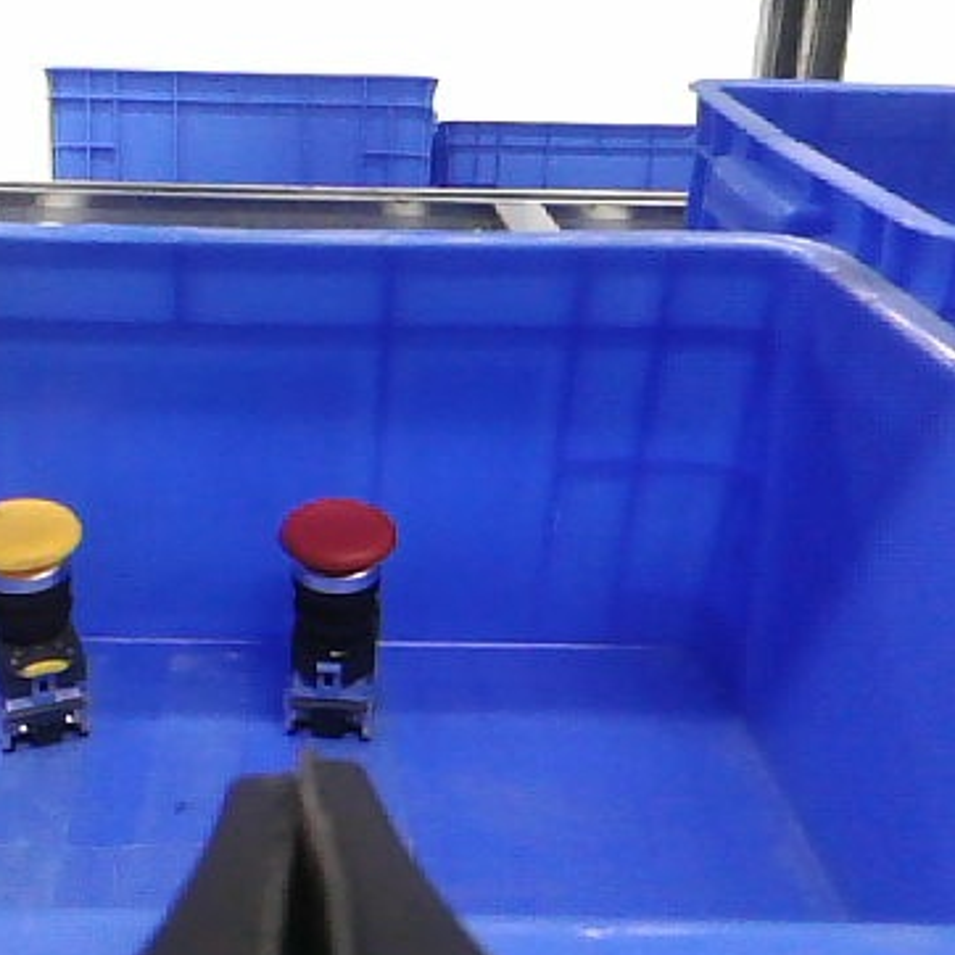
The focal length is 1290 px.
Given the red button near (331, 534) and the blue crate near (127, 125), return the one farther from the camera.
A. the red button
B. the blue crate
B. the blue crate

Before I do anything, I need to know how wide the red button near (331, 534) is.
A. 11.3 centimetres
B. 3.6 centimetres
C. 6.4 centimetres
B. 3.6 centimetres

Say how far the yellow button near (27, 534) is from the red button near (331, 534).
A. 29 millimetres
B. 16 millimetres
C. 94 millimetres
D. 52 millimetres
C. 94 millimetres

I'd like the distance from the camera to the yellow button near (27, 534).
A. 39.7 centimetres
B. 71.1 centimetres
A. 39.7 centimetres

